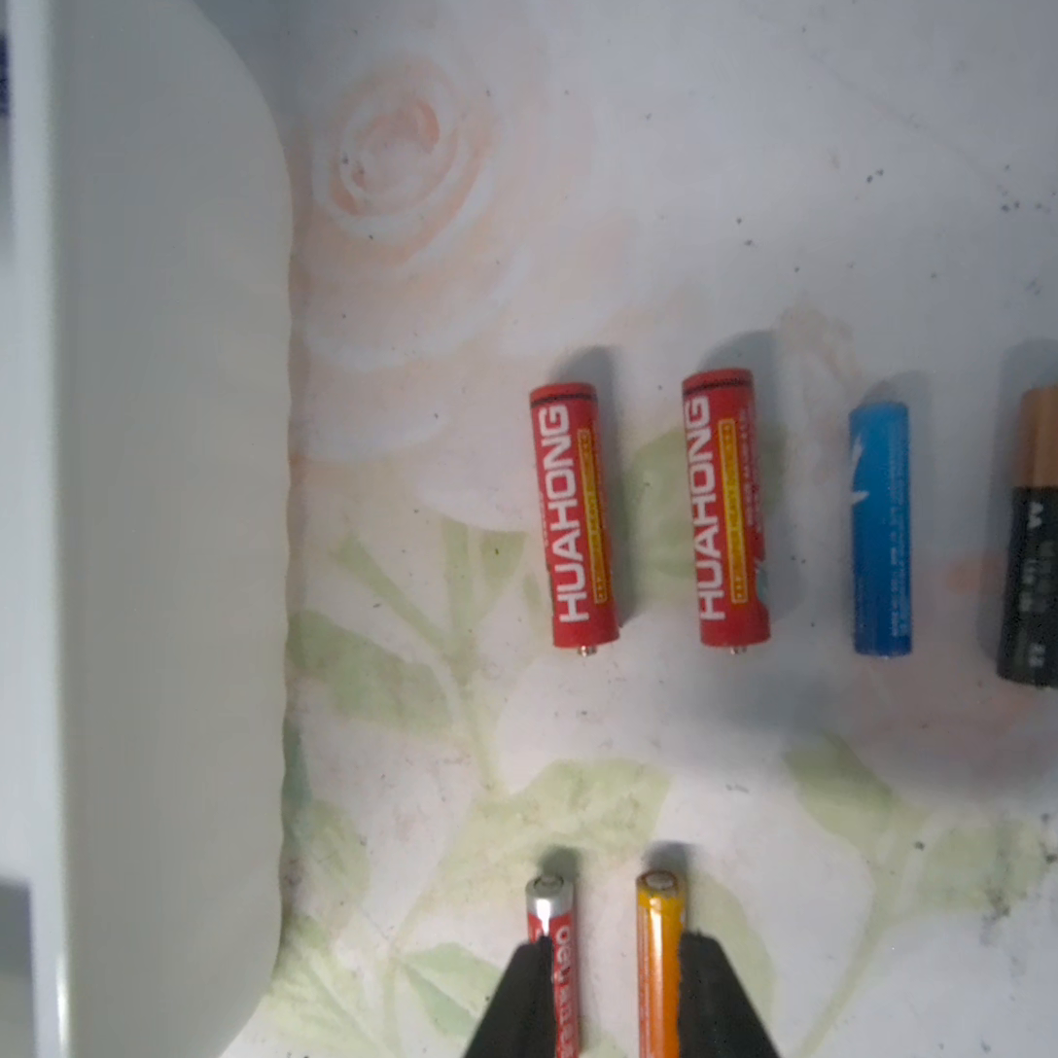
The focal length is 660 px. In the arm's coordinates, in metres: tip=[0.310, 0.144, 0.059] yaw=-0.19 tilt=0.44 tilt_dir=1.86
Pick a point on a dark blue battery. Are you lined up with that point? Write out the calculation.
Dark blue battery: pixel (879, 423)
Going straight down, the gripper lands at: (644, 822)
Gap right in the picture ≈ 0.043 m
Gap up in the picture ≈ 0.075 m
Picture right, in the arm's axes = (cos(yaw), sin(yaw)) = (cos(-0.19), sin(-0.19)) = (0.982, -0.189)
Picture up, in the arm's axes = (-sin(yaw), cos(yaw)) = (0.189, 0.982)
Move = gap right × picture right + gap up × picture up = 0.043 × (0.982, -0.189) + 0.075 × (0.189, 0.982) = (0.056, 0.066) m
Target = tip + move = (0.310, 0.144) + (0.056, 0.066) = (0.366, 0.210) m
Distance to move = √(0.056² + 0.066²) = 0.087 m
Lined up (within 0.02 m)? 0.087 ≥ 0.02, so no
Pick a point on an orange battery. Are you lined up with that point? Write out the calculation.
Orange battery: pixel (659, 890)
Going straight down, the gripper lands at: (644, 822)
Gap right in the picture ≈ 0.004 m
Gap up in the picture ≈ -0.010 m
Picture right, in the arm's axes = (cos(yaw), sin(yaw)) = (cos(-0.19), sin(-0.19)) = (0.982, -0.189)
Picture up, in the arm's axes = (-sin(yaw), cos(yaw)) = (0.189, 0.982)
Move = gap right × picture right + gap up × picture up = 0.004 × (0.982, -0.189) + (-0.010) × (0.189, 0.982) = (0.002, -0.011) m
Target = tip + move = (0.310, 0.144) + (0.002, -0.011) = (0.312, 0.133) m
Distance to move = √(0.002² + (-0.011)²) = 0.011 m
Lined up (within 0.02 m)? 0.011 < 0.02, so yes
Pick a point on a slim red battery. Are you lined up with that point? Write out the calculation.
Slim red battery: pixel (548, 894)
Going straight down, the gripper lands at: (644, 822)
Gap right in the picture ≈ -0.019 m
Gap up in the picture ≈ -0.014 m
Picture right, in the arm's axes = (cos(yaw), sin(yaw)) = (cos(-0.19), sin(-0.19)) = (0.982, -0.189)
Picture up, in the arm's axes = (-sin(yaw), cos(yaw)) = (0.189, 0.982)
Move = gap right × picture right + gap up × picture up = -0.019 × (0.982, -0.189) + (-0.014) × (0.189, 0.982) = (-0.021, -0.010) m
Target = tip + move = (0.310, 0.144) + (-0.021, -0.010) = (0.289, 0.134) m
Distance to move = √((-0.021)² + (-0.010)²) = 0.023 m
Lined up (within 0.02 m)? 0.023 ≥ 0.02, so no
